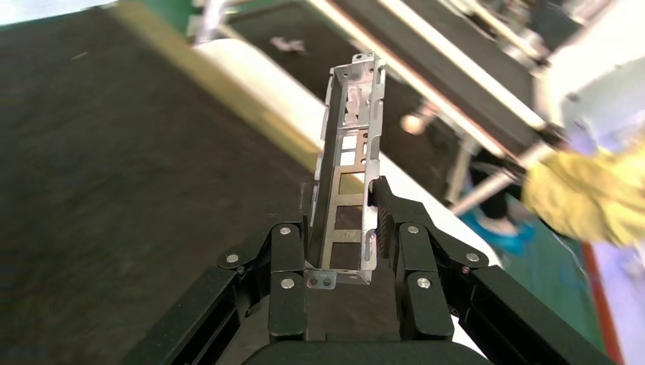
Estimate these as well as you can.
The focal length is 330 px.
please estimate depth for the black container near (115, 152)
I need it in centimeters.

Close to 30.6 cm.

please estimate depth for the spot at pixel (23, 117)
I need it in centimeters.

Close to 28.0 cm.

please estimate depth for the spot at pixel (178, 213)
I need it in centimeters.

Close to 30.8 cm.

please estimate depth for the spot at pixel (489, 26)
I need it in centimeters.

Close to 152.5 cm.

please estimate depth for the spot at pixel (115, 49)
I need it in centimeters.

Close to 36.3 cm.

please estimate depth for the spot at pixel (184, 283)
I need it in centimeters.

Close to 28.2 cm.

